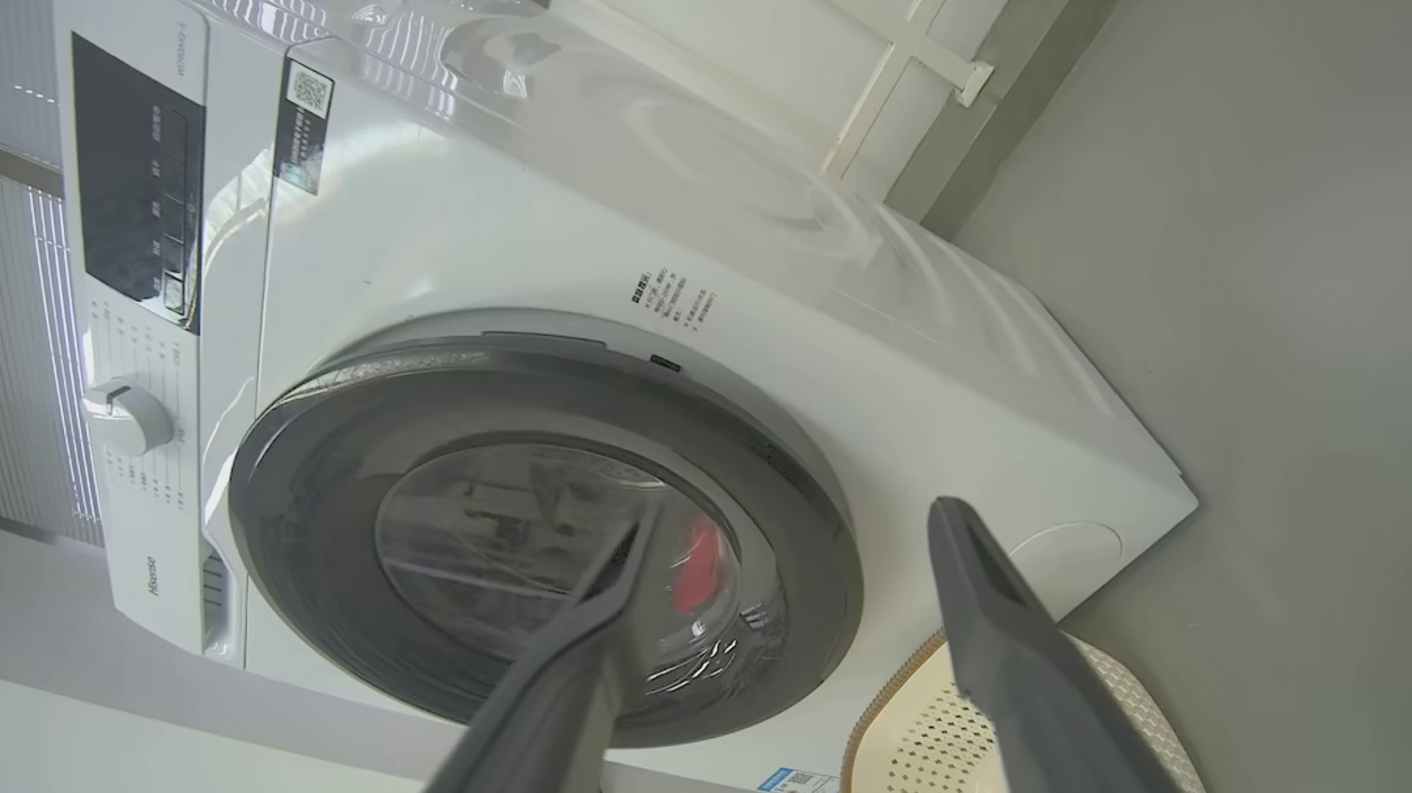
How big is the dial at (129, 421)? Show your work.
Actual size ≈ 5.3 cm
Edge pixels: (116, 380), (140, 454)
Size in pixels = √((140 − 116)² + (454 − 380)²) = 78 px
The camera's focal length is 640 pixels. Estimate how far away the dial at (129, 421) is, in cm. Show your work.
Distance from the camera = focal length × actual size / size in pixels = 640 × 5.3 / 78 = 43.5 cm
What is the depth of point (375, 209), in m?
0.360
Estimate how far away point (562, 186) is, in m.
0.357
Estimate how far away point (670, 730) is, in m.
0.644
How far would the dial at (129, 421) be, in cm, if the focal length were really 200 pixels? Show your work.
Distance from the camera = focal length × actual size / size in pixels = 200 × 5.3 / 78 = 13.6 cm
